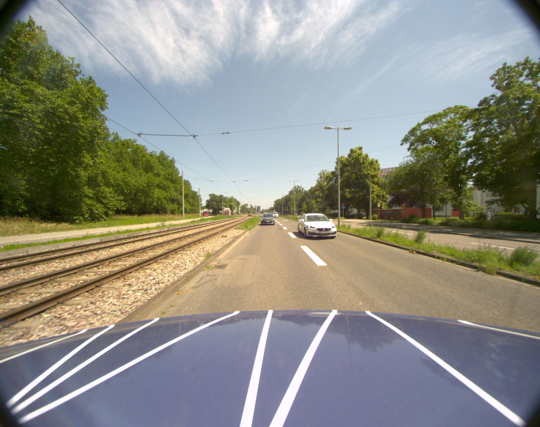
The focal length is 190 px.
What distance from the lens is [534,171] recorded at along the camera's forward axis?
14427 mm

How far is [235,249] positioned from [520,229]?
20.1 metres

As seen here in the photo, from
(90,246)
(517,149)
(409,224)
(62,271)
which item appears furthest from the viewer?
(409,224)

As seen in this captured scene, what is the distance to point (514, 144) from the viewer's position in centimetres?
1307

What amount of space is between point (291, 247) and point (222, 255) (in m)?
3.16

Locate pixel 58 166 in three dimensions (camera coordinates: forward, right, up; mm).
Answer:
(16185, -18154, 4187)

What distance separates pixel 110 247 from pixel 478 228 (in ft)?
86.5

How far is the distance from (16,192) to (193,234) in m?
15.0

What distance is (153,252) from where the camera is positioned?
312 inches

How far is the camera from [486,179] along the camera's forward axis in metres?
15.7

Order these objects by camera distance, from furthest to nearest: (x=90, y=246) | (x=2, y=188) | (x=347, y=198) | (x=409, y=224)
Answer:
(x=347, y=198) > (x=409, y=224) > (x=2, y=188) > (x=90, y=246)

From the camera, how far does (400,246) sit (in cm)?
775

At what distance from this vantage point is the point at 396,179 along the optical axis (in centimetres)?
2746

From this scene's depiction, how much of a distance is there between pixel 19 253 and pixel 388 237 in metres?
15.1

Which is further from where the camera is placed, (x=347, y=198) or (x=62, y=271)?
(x=347, y=198)

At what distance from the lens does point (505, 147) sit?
13.7 m

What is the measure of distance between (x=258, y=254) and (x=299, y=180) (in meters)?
37.1

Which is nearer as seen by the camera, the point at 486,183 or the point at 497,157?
the point at 497,157

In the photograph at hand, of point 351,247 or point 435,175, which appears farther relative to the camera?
point 435,175

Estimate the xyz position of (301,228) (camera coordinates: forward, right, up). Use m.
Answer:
(12.14, 1.98, -0.82)

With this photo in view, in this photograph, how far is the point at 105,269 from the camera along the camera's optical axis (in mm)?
5456

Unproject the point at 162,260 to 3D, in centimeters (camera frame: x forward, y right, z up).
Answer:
(618, -352, -145)

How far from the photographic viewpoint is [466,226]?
695 inches
